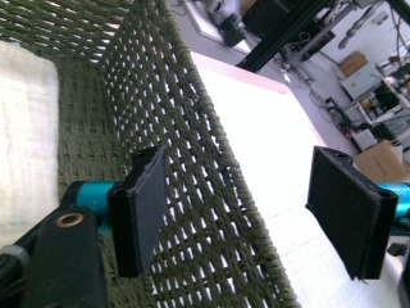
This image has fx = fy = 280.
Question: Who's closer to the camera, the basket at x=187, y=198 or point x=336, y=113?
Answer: basket at x=187, y=198

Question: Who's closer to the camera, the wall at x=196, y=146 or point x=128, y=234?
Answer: point x=128, y=234

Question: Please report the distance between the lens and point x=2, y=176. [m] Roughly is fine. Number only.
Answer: 0.17

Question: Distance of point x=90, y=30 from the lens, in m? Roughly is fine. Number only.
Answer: 0.27

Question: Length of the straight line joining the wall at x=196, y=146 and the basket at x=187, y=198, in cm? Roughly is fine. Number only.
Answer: 3

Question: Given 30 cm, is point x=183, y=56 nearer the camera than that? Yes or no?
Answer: yes

